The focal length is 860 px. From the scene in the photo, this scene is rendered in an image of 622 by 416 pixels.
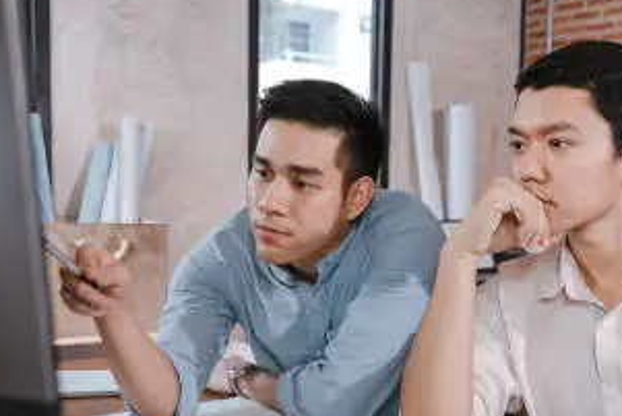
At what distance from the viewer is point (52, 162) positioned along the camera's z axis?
3.16 m

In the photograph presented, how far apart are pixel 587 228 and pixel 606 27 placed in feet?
9.53

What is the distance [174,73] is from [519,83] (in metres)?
2.14

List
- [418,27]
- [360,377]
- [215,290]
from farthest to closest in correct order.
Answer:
[418,27] > [215,290] > [360,377]

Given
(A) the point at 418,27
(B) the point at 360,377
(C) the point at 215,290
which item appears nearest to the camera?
(B) the point at 360,377

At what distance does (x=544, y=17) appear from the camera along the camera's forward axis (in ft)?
13.8

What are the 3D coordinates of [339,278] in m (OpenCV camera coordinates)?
(0.05, 0.13, 1.54)

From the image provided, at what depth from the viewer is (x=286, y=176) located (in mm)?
1508

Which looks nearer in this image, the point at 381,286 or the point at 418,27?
the point at 381,286

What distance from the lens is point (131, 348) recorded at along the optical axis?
1.24 m

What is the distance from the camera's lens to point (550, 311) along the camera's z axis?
1.37 meters

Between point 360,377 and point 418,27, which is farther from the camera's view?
point 418,27

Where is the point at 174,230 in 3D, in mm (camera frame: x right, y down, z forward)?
(-521, 92, 3398)

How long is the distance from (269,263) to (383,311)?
0.94 ft

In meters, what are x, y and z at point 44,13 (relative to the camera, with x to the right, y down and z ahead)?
(-0.91, -0.67, 3.13)

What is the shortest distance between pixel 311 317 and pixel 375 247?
0.18m

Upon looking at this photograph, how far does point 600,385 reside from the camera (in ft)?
4.24

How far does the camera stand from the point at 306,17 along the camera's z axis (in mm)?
3855

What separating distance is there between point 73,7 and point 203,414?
2.16 metres

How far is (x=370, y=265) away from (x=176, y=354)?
36cm

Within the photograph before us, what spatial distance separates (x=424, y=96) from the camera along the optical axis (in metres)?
3.94

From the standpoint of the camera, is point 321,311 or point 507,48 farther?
point 507,48

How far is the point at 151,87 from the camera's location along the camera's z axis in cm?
332
